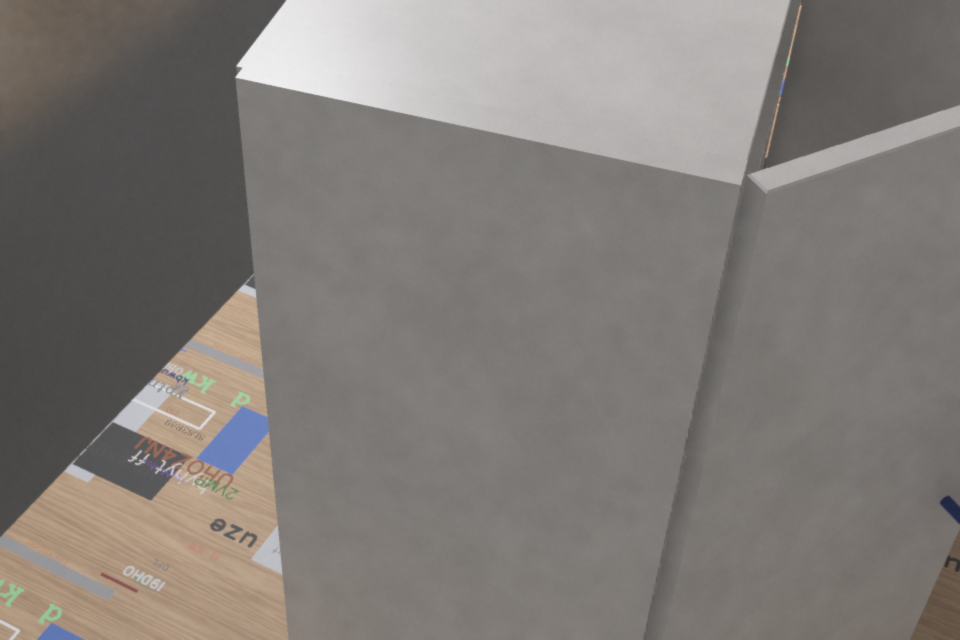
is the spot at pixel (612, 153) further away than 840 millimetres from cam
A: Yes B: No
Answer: B
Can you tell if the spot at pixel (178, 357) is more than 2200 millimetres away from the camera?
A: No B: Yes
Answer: A
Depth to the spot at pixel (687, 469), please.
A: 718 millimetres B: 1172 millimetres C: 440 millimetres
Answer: A
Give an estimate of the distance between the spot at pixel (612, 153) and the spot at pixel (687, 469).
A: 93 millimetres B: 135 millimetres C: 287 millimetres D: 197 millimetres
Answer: D
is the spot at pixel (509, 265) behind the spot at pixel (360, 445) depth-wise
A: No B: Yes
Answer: A
